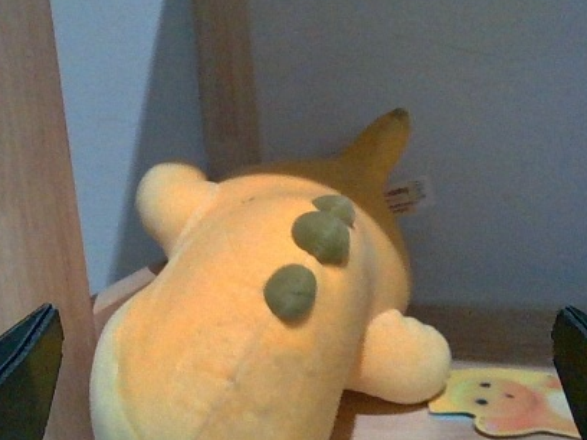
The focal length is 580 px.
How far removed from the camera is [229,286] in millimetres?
202

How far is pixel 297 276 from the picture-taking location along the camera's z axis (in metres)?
0.199

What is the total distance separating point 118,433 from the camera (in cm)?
19.8

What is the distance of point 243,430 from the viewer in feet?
0.629

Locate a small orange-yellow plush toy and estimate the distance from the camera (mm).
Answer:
(265, 351), 194 mm

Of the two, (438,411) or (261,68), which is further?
(261,68)

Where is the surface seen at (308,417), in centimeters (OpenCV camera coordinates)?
(0.5, 7.0, 20.5)

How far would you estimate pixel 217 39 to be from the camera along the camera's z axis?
41.2 centimetres

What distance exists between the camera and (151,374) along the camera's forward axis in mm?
195

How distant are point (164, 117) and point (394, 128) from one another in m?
0.219

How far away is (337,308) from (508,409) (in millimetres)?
138

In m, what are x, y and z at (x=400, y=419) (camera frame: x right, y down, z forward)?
(0.053, 0.100, 0.294)

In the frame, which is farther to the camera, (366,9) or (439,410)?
(366,9)

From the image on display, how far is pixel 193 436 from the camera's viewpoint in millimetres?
190

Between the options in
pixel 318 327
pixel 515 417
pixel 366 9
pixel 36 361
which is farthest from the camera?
pixel 366 9

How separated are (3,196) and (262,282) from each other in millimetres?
110

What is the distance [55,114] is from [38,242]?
0.056 metres

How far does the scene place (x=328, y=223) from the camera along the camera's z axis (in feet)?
0.706
